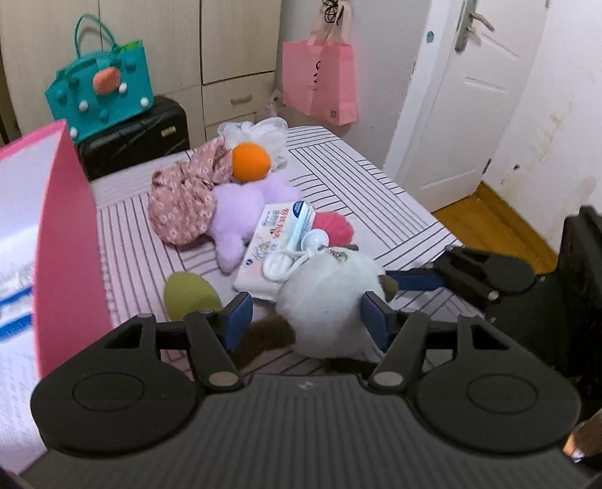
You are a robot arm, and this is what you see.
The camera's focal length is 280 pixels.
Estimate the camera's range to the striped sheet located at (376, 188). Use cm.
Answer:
34
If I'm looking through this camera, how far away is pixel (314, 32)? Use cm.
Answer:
79
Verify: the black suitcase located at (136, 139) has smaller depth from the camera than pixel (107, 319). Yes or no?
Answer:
No
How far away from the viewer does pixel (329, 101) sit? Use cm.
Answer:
82
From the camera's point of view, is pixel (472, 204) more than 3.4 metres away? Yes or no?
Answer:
No
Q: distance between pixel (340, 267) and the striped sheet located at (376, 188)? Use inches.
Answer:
8
